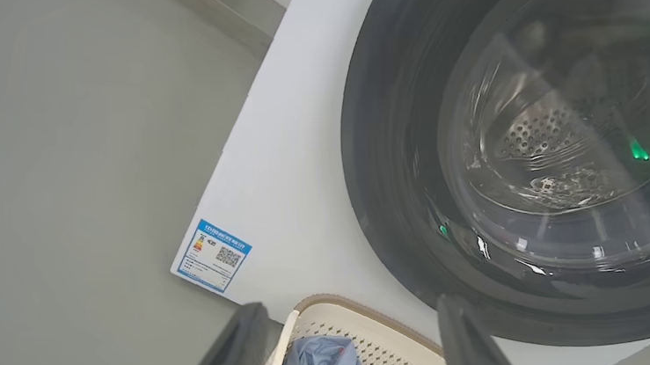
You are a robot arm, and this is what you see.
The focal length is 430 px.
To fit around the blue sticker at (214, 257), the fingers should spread 0.064 m.
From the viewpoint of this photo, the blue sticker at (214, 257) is 0.521 m away.
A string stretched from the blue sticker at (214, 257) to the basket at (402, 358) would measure 0.275 m.
